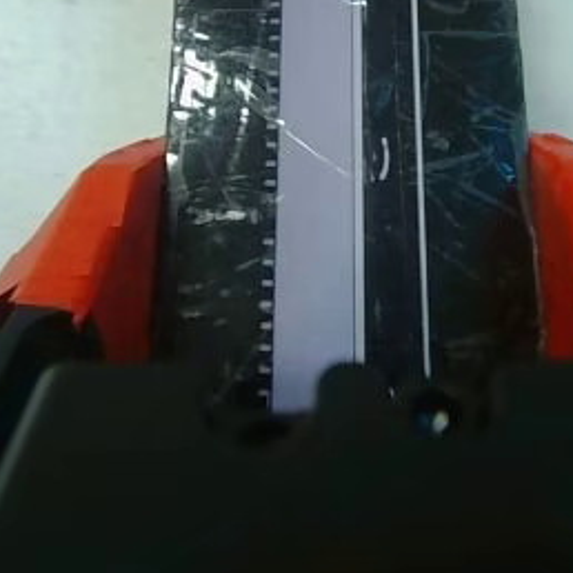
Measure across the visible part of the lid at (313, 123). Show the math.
Physical size: about 5.8 cm
Opposite edges: (167, 123), (523, 123)
Size in pixels = 523 - 167 = 356 px
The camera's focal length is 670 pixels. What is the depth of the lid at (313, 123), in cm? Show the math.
Depth = focal length * physical size / size in pixels = 670 * 5.8 / 356 = 10.9 cm
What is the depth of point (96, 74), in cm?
12.5
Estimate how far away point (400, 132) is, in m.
0.107
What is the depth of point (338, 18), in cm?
11.2
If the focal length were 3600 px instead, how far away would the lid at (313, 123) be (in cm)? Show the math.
Depth = focal length * physical size / size in pixels = 3600 * 5.8 / 356 = 58.7 cm
